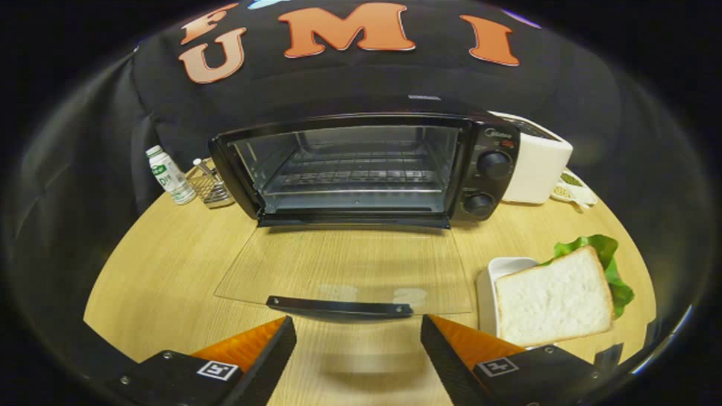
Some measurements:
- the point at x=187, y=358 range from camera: 0.061 m
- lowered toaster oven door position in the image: x=344, y=267
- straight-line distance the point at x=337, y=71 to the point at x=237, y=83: 0.316 m
